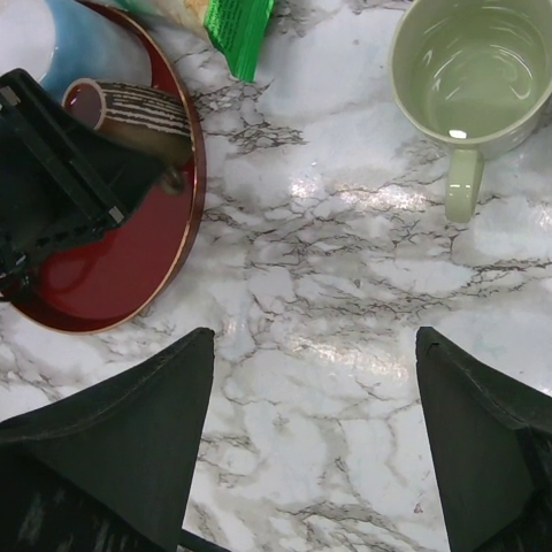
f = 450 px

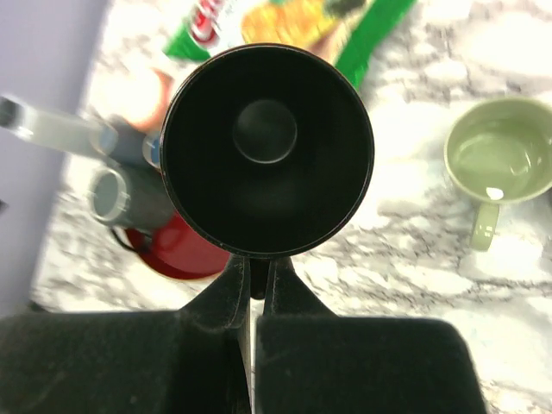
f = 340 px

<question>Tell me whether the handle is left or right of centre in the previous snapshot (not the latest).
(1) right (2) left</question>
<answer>1</answer>
